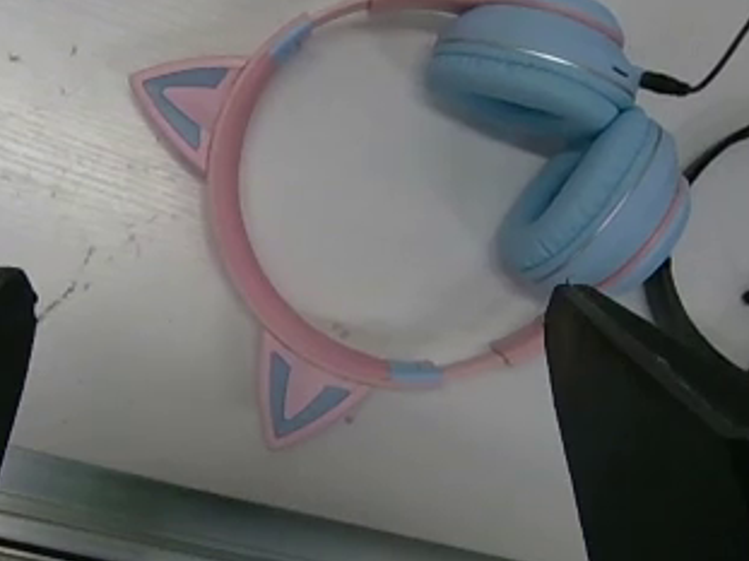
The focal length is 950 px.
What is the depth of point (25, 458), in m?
0.405
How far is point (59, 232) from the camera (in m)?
0.412
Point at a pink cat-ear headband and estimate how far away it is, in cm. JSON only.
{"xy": [528, 58], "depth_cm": 38.2}
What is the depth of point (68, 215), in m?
0.413
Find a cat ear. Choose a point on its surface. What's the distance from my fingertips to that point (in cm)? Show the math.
Where the fingertips would meet: at (284, 295), depth ≈ 14.9 cm
Cat ear: at (181, 97), depth ≈ 40.3 cm
Ahead = object depth - fingertip depth = 40.3 - 14.9 = 25.4 cm
Right of the fingertips ≈ -5.4 cm
Down from the fingertips ≈ -5.6 cm
Distance = √(ahead² + right² + down²) = √(25.4² + (-5.4)² + (-5.6)²) = 26.6 cm
